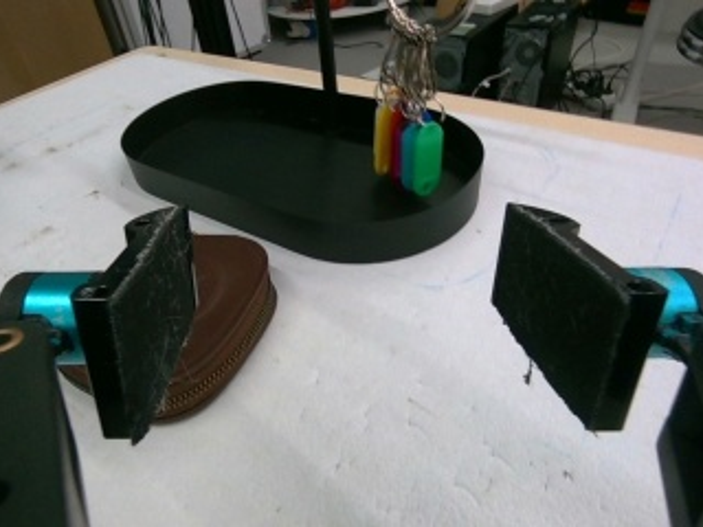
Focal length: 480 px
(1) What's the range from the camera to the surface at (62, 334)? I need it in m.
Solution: 0.076 m.
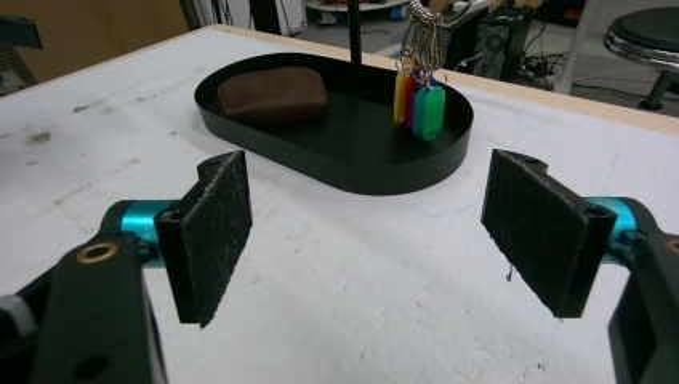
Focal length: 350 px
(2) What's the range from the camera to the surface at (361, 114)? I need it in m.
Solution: 0.359 m.
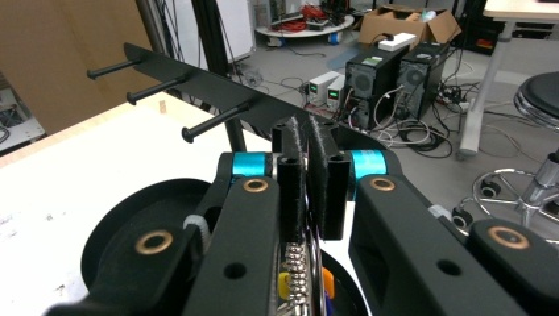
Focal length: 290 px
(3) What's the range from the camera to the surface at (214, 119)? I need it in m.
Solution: 0.154 m.
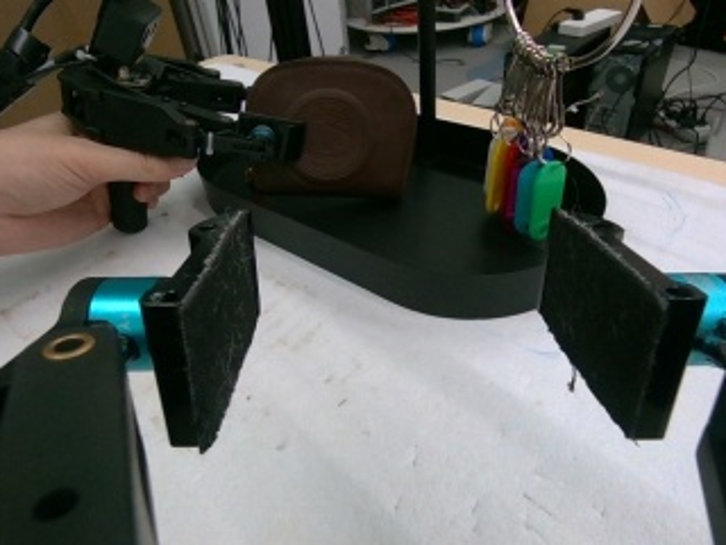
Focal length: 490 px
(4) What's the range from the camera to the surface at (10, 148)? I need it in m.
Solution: 0.262 m.
